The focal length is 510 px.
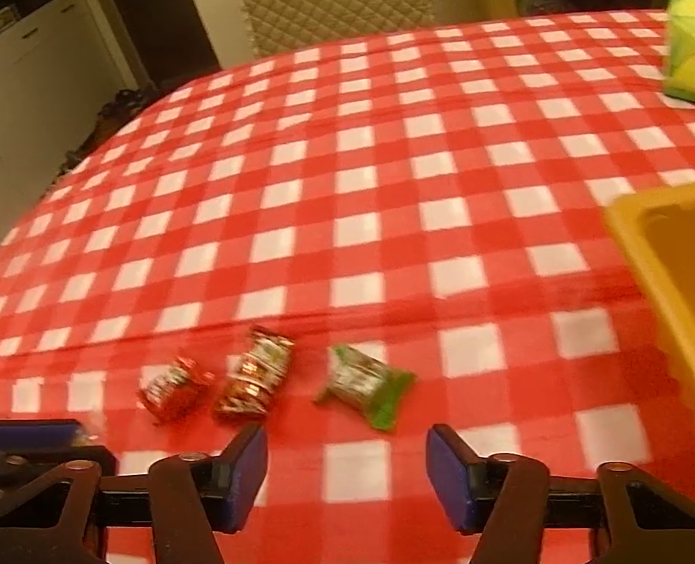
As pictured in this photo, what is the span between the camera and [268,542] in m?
0.194

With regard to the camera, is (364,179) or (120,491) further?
(364,179)

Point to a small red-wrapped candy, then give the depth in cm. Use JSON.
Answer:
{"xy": [173, 386], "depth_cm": 24.4}

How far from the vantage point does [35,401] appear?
282 millimetres

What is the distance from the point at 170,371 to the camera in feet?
0.820

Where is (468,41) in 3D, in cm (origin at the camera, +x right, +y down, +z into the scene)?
(13.1, -26.4, 50.6)

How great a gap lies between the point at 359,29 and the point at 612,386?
1.077 m

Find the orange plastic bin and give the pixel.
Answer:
[648, 241]

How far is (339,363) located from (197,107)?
419 mm

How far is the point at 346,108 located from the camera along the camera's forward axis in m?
0.443

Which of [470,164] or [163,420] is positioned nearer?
[163,420]

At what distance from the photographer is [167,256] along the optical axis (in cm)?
35.4

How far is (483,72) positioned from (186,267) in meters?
0.317

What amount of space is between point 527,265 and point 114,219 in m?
0.339

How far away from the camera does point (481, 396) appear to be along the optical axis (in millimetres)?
218

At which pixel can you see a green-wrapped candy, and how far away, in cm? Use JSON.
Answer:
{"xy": [364, 384], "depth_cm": 22.4}

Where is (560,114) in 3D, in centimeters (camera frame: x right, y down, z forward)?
(16.7, -13.4, 36.5)

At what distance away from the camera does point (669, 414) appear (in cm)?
18.4

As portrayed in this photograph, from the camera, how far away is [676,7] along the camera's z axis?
0.312 metres

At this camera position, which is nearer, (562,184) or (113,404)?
(113,404)

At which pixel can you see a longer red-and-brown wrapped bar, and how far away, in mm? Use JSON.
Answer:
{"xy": [255, 375], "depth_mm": 240}
